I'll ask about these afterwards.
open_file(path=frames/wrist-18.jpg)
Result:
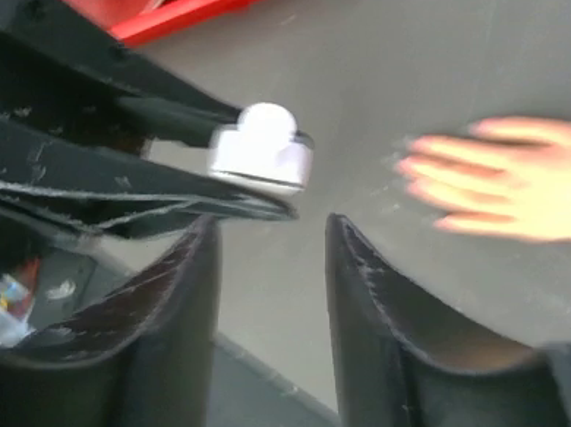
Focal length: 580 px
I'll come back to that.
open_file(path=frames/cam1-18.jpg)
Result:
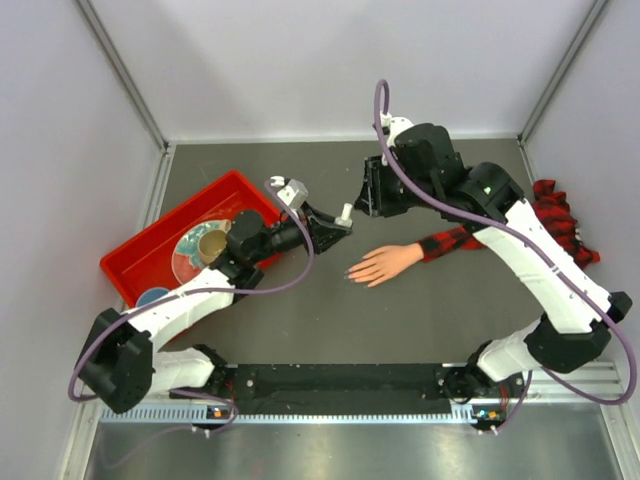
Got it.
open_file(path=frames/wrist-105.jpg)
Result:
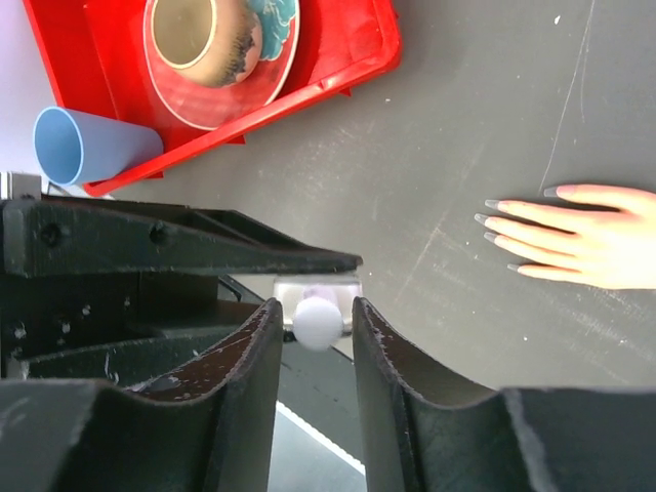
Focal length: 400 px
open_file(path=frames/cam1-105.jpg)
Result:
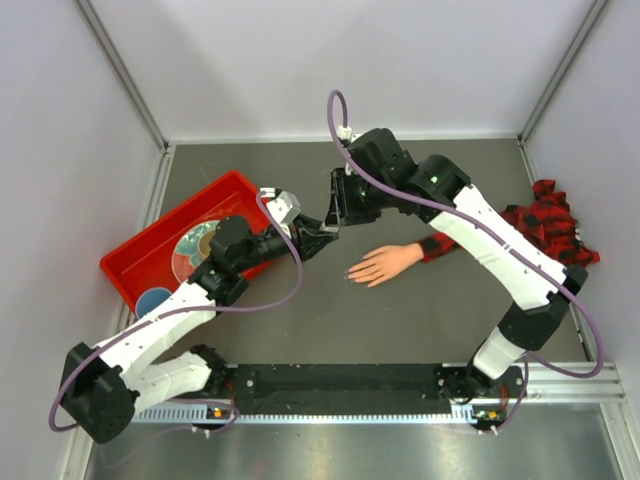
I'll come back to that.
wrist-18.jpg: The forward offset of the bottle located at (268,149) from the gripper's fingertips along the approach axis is two inches.
